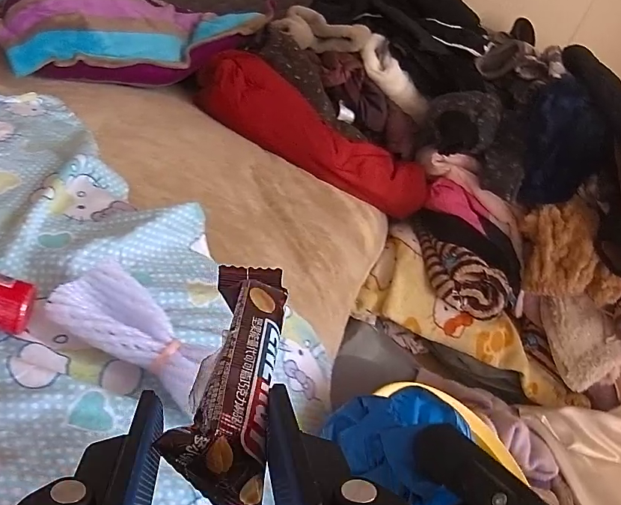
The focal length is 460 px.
**Question:** The spot at 572,88 is how far from the brown snack wrapper at 236,400? Use m. Just the number.
**Answer:** 1.047

**Question:** Which has more distance from the camera: the striped cushion at 96,28 or the brown snack wrapper at 236,400?
**Answer:** striped cushion

**Question:** Looking at this photo, would you say the spot at 583,134 is nearer to the camera than the spot at 286,248? True or false?
**Answer:** False.

**Question:** For this image, determine the depth of the spot at 393,442. Use m. Just the number.
**Answer:** 0.161

**Question:** When you look at this picture and think about how far things are from the camera, which would you say is nearer, the spot at 15,55 or the spot at 572,88?
**Answer:** spot at 15,55

**Question:** Depth estimate for the spot at 287,198, please. Use m. Just the number.
**Answer:** 0.697

**Question:** How far does the spot at 268,121 lie from the point of view of this shot? Use m. Just the number.
**Answer:** 0.816

**Question:** So how far is the striped cushion at 96,28 from the spot at 583,134? Use m. Just the number.
**Answer:** 0.936

